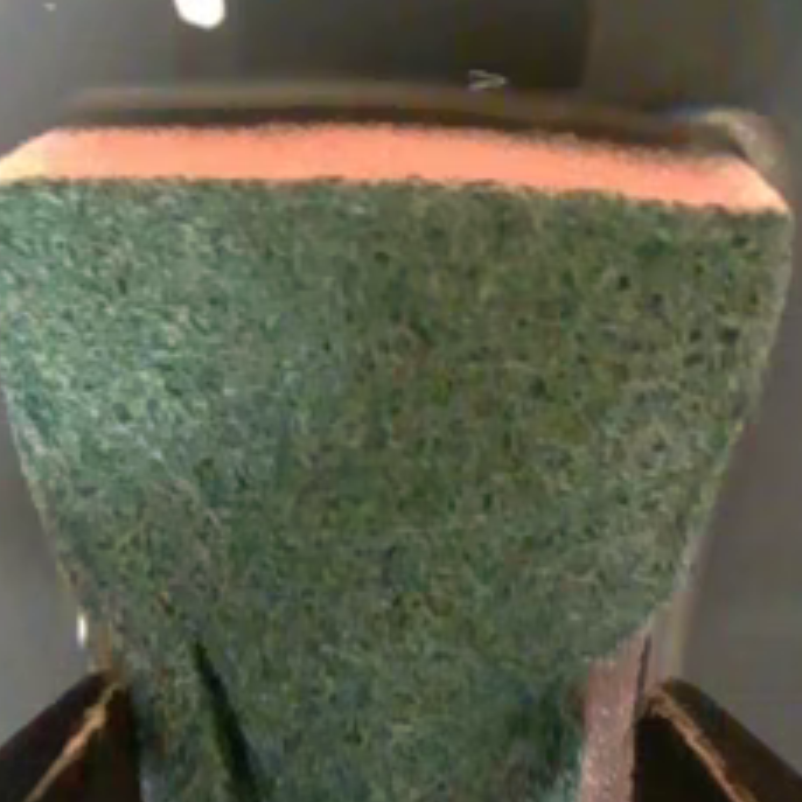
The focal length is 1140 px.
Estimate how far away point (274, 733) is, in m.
0.08
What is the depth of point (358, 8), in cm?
9.1
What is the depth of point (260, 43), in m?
0.09
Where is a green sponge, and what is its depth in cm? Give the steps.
Pixel: (390, 429)
Opposite edges: (43, 521), (705, 521)
Size in pixels = 705 - 43 = 662 px
Physical size ≈ 4.5 cm
Depth = focal length · physical size / size in pixels = 1140 · 4.5 / 662 = 7.7 cm
